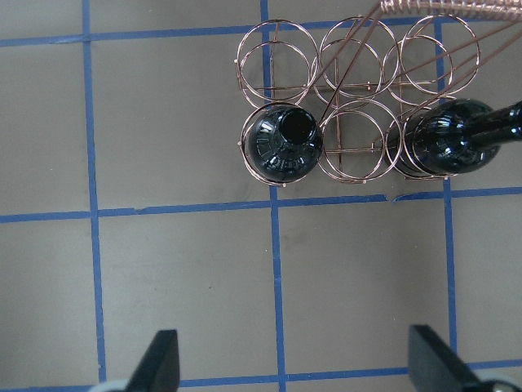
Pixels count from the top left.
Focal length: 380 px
Prompt: Along the gripper's pointing direction, would the bottle at [285, 138] lie beyond a 0.2 m advance? Format: JSON
Response: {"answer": false}

